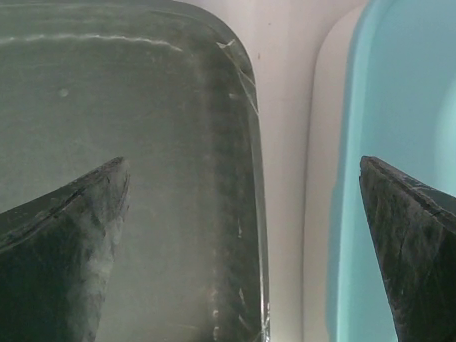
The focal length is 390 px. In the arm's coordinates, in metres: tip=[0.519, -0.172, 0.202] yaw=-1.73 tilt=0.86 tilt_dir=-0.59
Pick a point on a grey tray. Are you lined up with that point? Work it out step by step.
Grey tray: at (52, 83)
Where the gripper would land if lowered straight down: (147, 119)
Gap right in the picture ≈ -0.068 m
Gap up in the picture ≈ 0.030 m
Picture right, in the arm's axes = (cos(yaw), sin(yaw)) = (cos(-1.73), sin(-1.73)) = (-0.159, -0.987)
Picture up, in the arm's axes = (-sin(yaw), cos(yaw)) = (0.987, -0.159)
Move = gap right * picture right + gap up * picture up = -0.068 * (-0.159, -0.987) + 0.030 * (0.987, -0.159) = (0.040, 0.062) m
Target = tip + move = (0.519, -0.172) + (0.040, 0.062) = (0.559, -0.110) m
Distance to move = sqrt(0.040^2 + 0.062^2) = 0.074 m
Lined up (within 0.02 m)? 0.074 >= 0.02, so no
